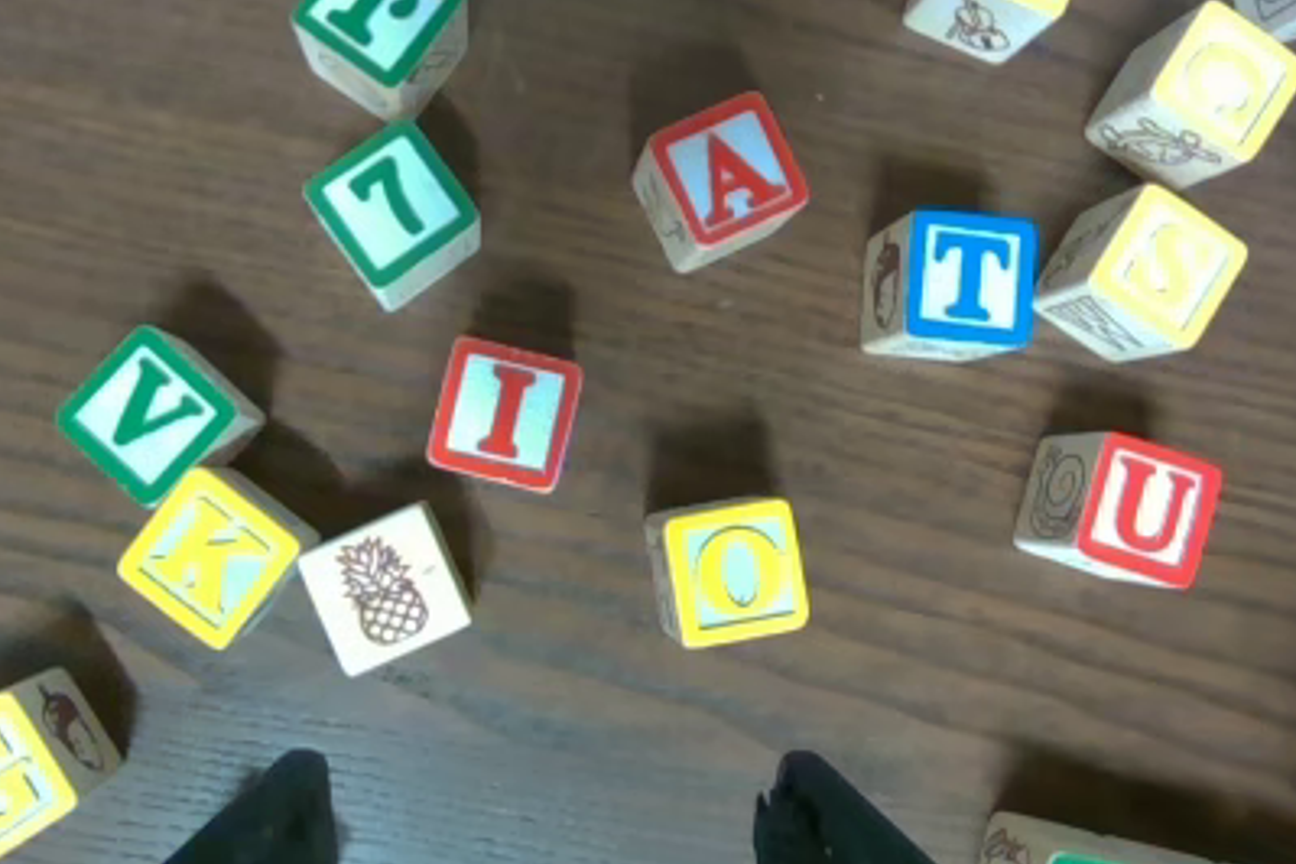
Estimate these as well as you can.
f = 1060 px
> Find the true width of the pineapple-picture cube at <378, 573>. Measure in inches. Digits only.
1.2
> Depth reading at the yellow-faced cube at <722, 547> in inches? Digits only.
9.4
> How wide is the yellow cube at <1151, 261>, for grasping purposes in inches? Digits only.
1.5
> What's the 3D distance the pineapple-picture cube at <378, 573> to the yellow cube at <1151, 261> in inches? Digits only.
7.6
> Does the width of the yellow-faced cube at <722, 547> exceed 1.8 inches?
No.
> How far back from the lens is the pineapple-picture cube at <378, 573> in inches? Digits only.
9.2
